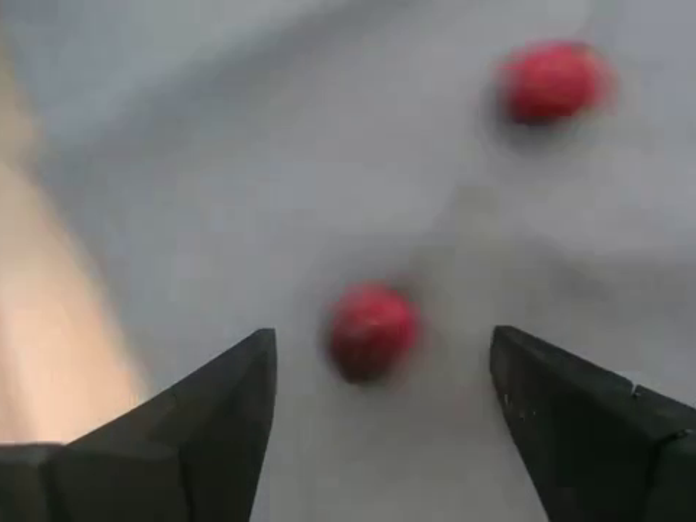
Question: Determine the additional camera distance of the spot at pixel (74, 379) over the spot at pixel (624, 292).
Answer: About 0.020 m

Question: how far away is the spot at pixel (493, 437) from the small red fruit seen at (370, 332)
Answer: About 0.037 m

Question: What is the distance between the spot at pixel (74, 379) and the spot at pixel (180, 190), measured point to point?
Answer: About 0.061 m

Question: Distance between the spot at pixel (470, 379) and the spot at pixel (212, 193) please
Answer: About 0.086 m

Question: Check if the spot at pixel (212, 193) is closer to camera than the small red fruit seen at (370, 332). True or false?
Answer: False

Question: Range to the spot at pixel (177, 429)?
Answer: About 0.061 m

